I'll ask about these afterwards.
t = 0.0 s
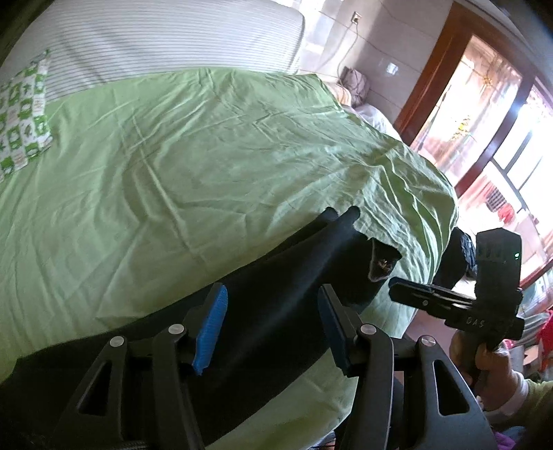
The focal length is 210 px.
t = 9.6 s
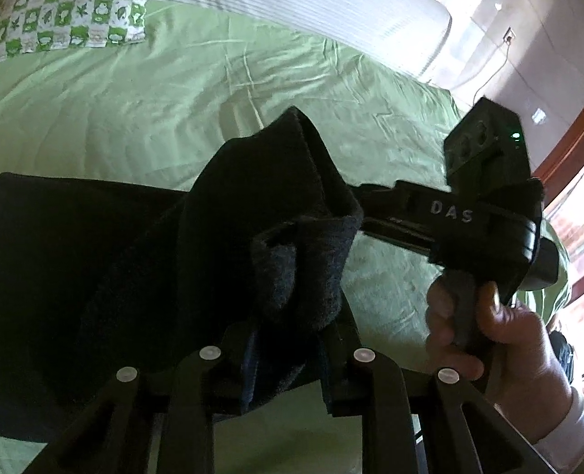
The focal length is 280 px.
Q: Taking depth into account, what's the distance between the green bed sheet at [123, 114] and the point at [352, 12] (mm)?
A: 593 mm
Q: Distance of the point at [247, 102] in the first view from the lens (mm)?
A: 416 mm
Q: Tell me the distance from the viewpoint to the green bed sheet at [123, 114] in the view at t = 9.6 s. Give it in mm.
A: 250 mm
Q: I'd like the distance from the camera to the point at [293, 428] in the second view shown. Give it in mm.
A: 153 mm
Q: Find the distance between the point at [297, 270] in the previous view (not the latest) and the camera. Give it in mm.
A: 191 mm
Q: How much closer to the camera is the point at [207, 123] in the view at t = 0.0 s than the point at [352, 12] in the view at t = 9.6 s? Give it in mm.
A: 167 mm
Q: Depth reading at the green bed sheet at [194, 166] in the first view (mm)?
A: 275 mm
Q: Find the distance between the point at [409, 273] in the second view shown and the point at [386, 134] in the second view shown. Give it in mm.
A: 256 mm
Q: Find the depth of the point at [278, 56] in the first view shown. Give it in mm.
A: 569 mm
